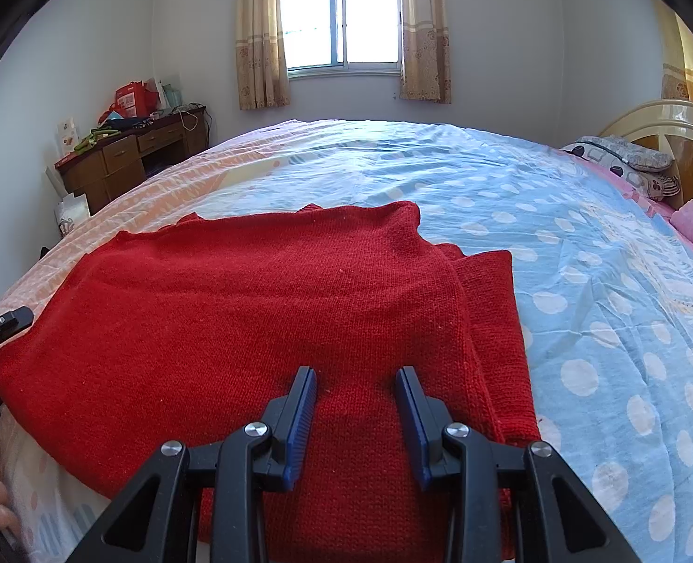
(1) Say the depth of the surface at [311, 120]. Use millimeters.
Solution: 1922 mm
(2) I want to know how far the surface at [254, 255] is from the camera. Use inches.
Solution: 8.2 in
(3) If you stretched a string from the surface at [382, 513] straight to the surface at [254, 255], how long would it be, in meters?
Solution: 0.186 m
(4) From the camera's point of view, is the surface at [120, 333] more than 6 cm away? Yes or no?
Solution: yes
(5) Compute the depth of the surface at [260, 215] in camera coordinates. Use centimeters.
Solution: 25.1 cm
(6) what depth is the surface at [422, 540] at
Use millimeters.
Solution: 63 mm
